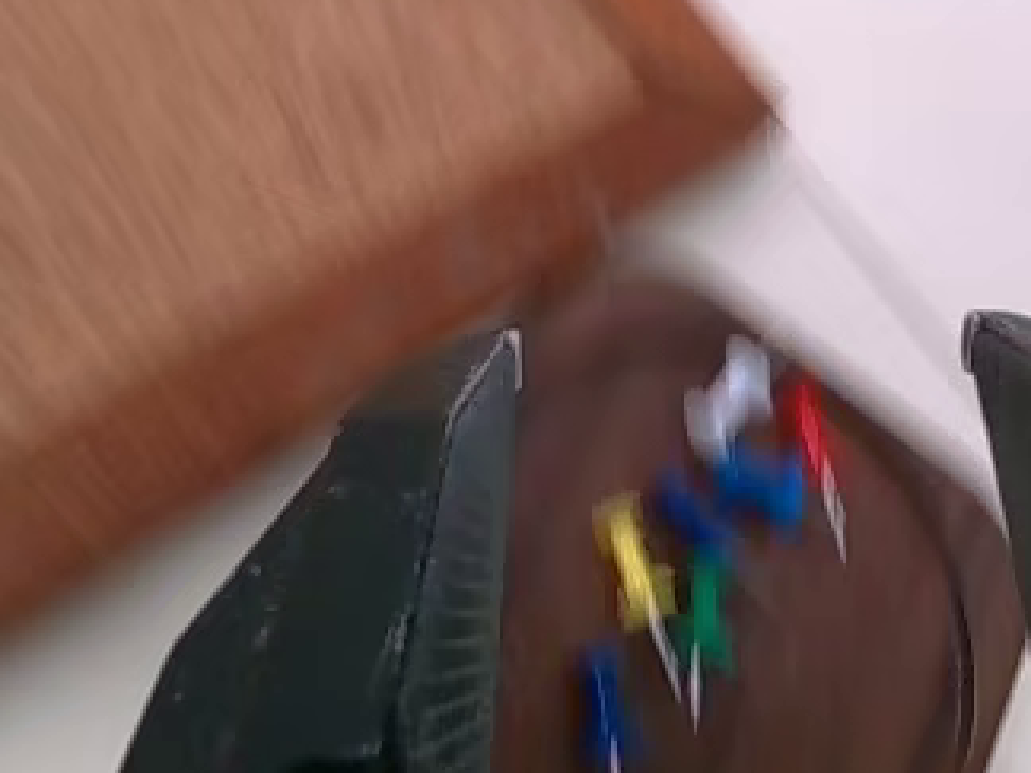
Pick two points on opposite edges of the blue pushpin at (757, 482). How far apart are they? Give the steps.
True size ≈ 1.4 cm
Edges: (716, 469), (803, 498)
Apparent size = √((803 - 716)² + (498 - 469)²) = 92 px
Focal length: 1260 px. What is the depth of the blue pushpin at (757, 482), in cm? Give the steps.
Distance from the camera = focal length × true size / apparent size = 1260 × 1.4 / 92 = 19.2 cm
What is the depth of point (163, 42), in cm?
17.3
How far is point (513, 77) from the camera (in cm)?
19.5
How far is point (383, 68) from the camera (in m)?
0.186
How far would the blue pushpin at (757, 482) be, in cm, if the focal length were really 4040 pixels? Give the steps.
Distance from the camera = focal length × true size / apparent size = 4040 × 1.4 / 92 = 61.5 cm
